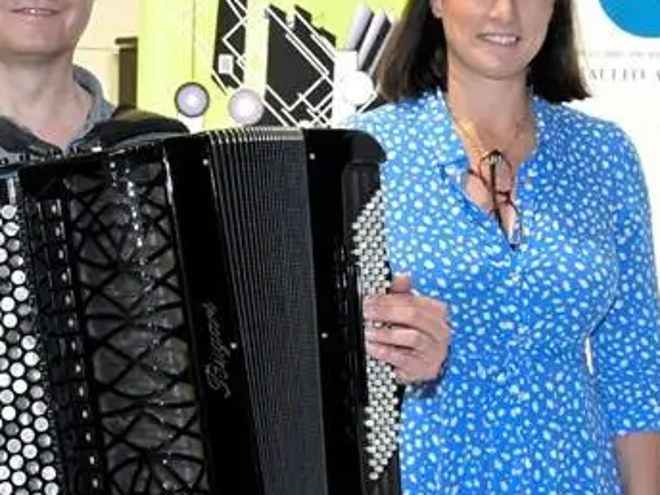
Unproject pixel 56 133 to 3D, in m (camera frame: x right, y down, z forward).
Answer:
(-0.32, -0.13, 2.21)

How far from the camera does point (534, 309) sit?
248cm

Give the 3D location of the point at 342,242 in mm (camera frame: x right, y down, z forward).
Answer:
(14, -5, 2126)

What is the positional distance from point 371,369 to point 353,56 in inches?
69.8

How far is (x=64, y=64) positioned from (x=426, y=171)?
0.54 m

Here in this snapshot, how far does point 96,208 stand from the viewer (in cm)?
197

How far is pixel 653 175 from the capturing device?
6198 millimetres

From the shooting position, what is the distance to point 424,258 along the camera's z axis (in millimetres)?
2464

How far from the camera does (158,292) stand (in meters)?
2.00

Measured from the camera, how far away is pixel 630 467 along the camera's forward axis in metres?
2.61

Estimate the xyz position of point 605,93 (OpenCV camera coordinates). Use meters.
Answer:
(0.88, -0.49, 6.18)

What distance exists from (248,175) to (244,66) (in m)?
1.76

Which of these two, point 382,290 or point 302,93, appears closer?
point 382,290

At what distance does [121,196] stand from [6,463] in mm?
300

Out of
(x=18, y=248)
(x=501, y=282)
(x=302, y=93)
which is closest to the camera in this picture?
(x=18, y=248)

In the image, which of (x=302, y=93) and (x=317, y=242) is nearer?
(x=317, y=242)

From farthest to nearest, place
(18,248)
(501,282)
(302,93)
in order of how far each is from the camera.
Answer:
(302,93)
(501,282)
(18,248)

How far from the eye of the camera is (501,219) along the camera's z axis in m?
2.52

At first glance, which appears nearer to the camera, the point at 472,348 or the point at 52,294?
the point at 52,294

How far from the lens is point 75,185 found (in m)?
1.96

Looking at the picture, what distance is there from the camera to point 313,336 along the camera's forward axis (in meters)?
2.11

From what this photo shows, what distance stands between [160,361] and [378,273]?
0.97 ft

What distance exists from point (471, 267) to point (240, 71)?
4.65ft
